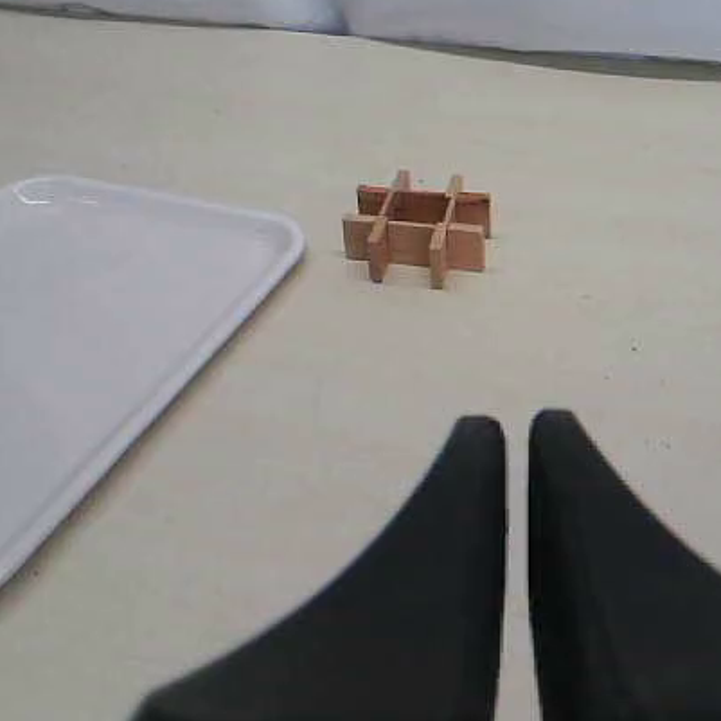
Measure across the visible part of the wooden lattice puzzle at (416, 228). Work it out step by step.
Real span: about 7.7 cm
Opposite edges: (343, 223), (489, 234)
Span in the image = sqrt((489 - 343)^2 + (234 - 223)^2) = 146 px
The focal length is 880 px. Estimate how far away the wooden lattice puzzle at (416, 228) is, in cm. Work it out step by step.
Depth = focal length * real span / span in the image = 880 * 7.7 / 146 = 46.4 cm
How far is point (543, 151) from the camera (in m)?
0.571
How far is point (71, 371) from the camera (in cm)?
40.0
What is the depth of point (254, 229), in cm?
48.8
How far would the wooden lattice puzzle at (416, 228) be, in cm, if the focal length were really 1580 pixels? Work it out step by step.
Depth = focal length * real span / span in the image = 1580 * 7.7 / 146 = 83.3 cm
